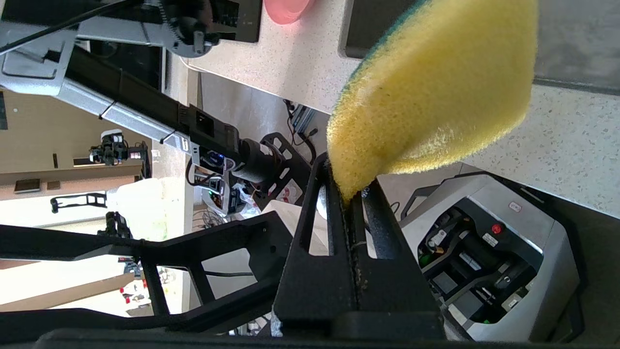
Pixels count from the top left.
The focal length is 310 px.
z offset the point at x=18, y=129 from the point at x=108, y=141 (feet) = 1.4
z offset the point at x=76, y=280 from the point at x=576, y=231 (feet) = 8.3
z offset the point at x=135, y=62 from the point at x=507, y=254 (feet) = 1.1
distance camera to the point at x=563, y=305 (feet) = 2.7
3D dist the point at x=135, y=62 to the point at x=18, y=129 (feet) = 7.1
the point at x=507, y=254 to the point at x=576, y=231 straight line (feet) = 0.6
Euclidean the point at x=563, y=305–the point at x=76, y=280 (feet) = 13.7
